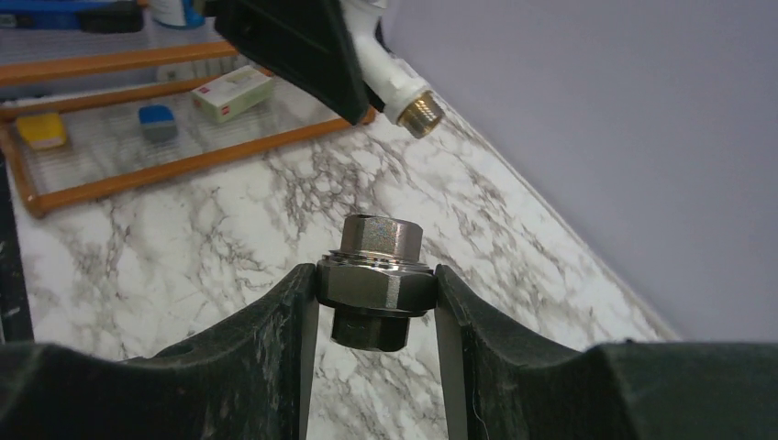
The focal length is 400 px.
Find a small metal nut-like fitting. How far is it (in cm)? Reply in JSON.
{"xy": [379, 288], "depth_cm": 12.0}
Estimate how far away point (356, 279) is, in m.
0.122
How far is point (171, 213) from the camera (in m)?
0.507
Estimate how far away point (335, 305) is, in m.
0.125
